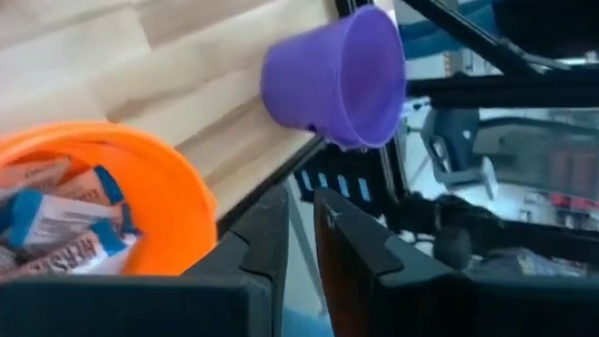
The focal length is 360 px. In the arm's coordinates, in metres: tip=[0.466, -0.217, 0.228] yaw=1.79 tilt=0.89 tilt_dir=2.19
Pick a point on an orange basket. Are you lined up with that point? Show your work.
Orange basket: pixel (180, 180)
Spot straight below the gripper: (68, 163)
Error right in the image ≈ 0.043 m
Error up in the image ≈ -0.010 m
Image right, in the arm's axes = (cos(yaw), sin(yaw)) = (cos(1.79), sin(1.79)) = (-0.217, 0.976)
Image up, in the arm's axes = (-sin(yaw), cos(yaw)) = (-0.976, -0.217)
Move = error right · image right + error up · image up = 0.043 · (-0.217, 0.976) + (-0.010) · (-0.976, -0.217) = (0.000, 0.044) m
New position = tip + move = (0.466, -0.217) + (0.000, 0.044) = (0.466, -0.173) m
Distance to move = √(0.000² + 0.044²) = 0.044 m
Lined up (within 0.02 m)? 0.044 ≥ 0.02, so no
